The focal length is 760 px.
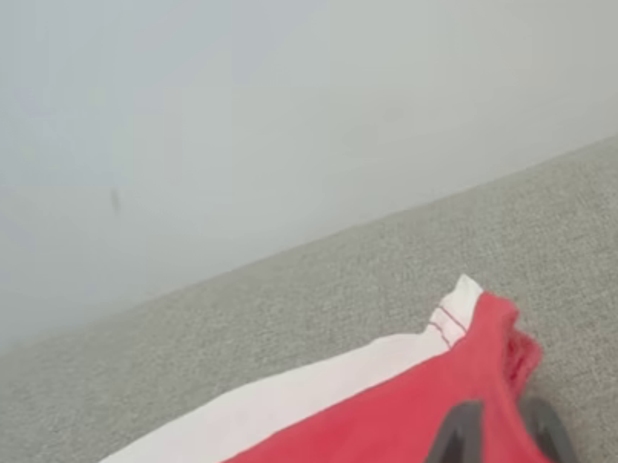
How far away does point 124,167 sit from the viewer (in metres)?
0.50

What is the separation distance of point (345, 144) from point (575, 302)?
26.0cm

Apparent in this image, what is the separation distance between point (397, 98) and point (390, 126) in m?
0.02

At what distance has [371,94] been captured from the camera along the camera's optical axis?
0.47m

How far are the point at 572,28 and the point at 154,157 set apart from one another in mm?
253

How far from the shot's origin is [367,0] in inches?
17.63

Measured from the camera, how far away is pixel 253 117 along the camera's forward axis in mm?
481

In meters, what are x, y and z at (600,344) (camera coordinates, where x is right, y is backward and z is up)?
(0.085, -0.214, -0.031)

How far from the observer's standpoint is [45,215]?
51.9 centimetres

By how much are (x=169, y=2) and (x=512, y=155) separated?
20.3cm

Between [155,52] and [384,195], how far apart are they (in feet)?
0.47

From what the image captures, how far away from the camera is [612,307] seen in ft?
0.75

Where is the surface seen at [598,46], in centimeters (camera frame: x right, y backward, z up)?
(16.5, -44.0, 11.0)

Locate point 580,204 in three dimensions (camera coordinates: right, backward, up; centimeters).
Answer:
(10.8, -30.1, 1.4)

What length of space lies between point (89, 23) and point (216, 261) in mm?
144

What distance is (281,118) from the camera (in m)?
0.48

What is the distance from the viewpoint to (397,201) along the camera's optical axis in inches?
19.30

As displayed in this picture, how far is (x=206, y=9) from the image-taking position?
46.1cm
